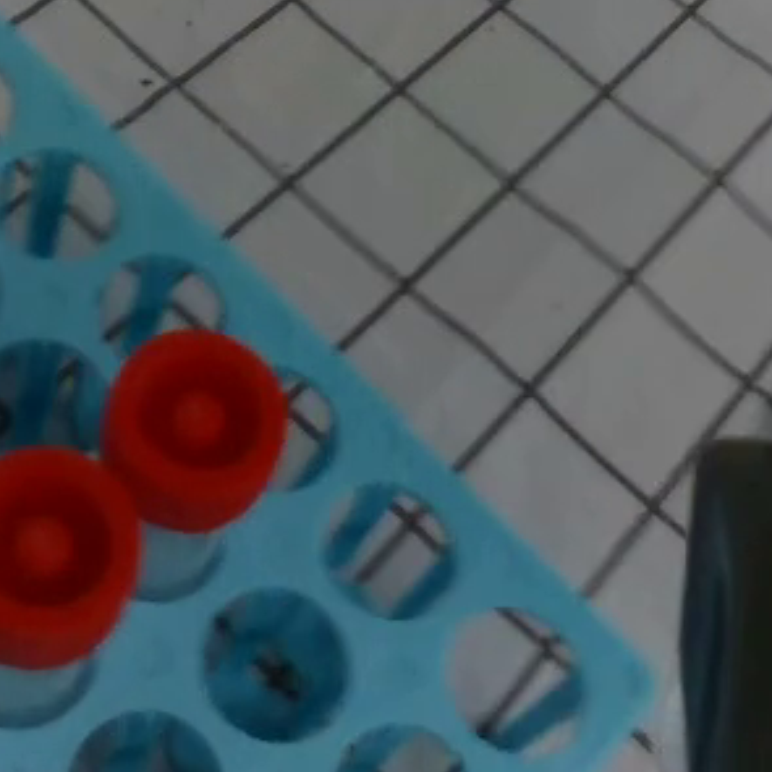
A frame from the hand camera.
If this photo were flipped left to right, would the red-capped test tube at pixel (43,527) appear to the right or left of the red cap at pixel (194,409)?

right

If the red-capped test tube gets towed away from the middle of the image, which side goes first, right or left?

left

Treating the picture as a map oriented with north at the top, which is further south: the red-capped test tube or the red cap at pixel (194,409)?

the red-capped test tube

